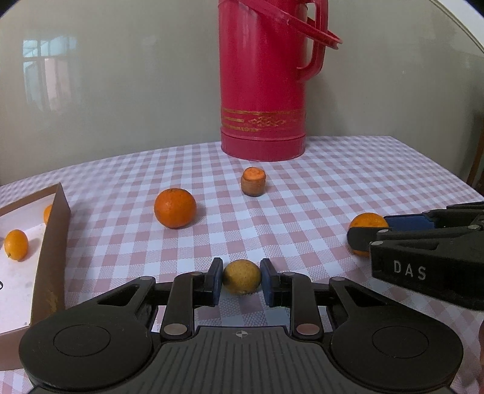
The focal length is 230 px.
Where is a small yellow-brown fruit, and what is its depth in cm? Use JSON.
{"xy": [242, 277], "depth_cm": 13.4}
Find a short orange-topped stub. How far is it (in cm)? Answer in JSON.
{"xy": [253, 181], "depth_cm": 25.0}
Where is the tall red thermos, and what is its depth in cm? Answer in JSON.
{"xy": [263, 79], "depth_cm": 28.5}
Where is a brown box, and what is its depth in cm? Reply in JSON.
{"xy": [51, 242], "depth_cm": 15.0}
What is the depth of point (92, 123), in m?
0.384
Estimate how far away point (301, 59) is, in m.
0.274
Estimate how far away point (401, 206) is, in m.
0.242
